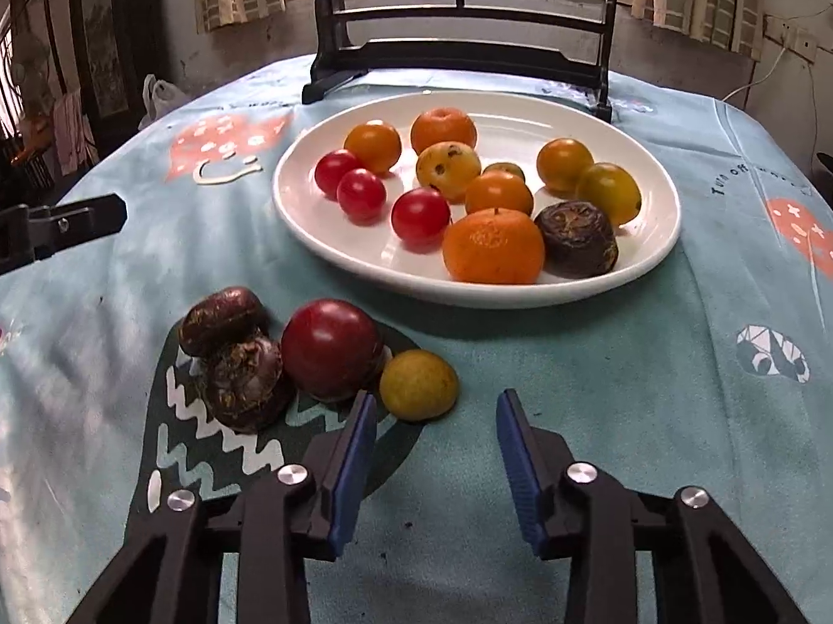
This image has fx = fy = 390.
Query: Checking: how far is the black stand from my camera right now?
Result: 39.0 cm.
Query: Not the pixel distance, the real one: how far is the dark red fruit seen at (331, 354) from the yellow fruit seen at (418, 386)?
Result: 3.2 cm.
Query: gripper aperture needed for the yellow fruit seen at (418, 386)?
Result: 2.9 cm.
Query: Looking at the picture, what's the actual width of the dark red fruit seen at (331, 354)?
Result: 3.9 cm.
